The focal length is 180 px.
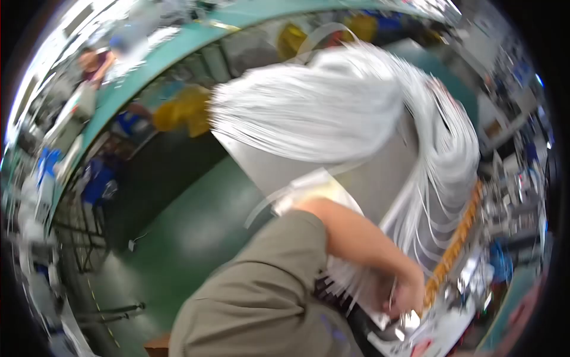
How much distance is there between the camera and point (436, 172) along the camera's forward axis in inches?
13.91

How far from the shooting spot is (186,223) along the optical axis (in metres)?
1.229

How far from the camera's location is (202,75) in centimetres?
167.0

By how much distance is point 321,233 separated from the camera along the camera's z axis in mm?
245

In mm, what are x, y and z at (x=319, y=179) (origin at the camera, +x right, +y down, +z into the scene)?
(77, -19, 368)

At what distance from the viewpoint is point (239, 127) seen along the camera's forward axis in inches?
15.81

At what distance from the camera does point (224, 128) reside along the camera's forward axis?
412 millimetres

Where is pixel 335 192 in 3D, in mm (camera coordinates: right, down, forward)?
(109, 8, 361)

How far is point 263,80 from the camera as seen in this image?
0.359 m

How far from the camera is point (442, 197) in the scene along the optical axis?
1.151 ft

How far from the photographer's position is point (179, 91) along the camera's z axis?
1086 millimetres

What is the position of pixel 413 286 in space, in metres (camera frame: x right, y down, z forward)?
(0.232, 0.173, 0.223)
